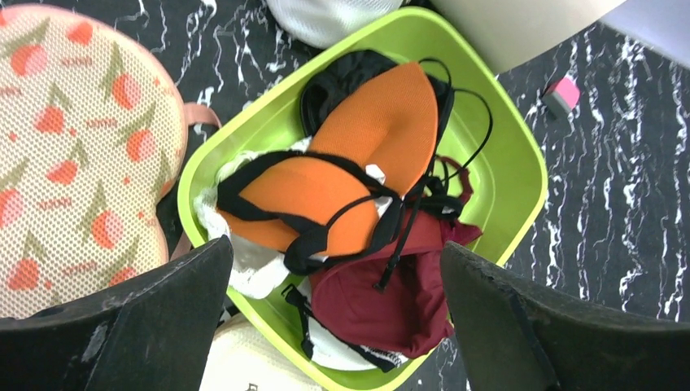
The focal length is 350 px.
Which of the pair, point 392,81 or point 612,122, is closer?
point 392,81

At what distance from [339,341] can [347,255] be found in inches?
3.50

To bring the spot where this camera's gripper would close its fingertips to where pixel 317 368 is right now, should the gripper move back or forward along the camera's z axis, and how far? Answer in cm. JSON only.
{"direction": "forward", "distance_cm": 14.4}

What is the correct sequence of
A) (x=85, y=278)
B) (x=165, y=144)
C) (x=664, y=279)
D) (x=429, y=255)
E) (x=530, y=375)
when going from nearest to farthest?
(x=530, y=375) → (x=85, y=278) → (x=165, y=144) → (x=429, y=255) → (x=664, y=279)

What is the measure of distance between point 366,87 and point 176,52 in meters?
0.200

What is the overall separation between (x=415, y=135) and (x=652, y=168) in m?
0.537

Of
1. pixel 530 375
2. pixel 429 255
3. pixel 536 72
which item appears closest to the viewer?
pixel 530 375

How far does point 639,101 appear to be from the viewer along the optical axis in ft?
1.992

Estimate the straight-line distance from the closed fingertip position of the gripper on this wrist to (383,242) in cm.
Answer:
14.5

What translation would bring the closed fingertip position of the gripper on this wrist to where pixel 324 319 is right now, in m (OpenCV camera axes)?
(-0.010, 0.083, 0.149)

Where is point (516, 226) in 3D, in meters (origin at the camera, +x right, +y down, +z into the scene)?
(0.199, 0.030, 0.393)

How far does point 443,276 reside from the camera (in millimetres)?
141

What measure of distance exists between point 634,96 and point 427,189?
483 mm

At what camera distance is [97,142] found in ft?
0.937

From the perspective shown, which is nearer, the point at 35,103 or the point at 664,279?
the point at 35,103

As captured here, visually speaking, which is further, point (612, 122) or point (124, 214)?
point (612, 122)

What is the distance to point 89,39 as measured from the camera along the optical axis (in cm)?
28.7

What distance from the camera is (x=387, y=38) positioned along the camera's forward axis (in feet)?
1.245

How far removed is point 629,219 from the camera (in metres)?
0.563

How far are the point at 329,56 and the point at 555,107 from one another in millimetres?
387

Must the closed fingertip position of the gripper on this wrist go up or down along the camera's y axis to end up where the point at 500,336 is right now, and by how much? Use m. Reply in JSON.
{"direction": "down", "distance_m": 0.017}

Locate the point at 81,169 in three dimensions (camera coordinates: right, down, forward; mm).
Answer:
(-204, -24, 277)

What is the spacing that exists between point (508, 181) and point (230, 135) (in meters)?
0.328

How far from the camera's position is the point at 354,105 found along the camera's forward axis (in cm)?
35.7

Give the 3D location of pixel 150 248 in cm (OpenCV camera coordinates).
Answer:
(-15.5, 4.1, 28.9)

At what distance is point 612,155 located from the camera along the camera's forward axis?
568mm

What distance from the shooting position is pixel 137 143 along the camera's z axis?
11.74 inches
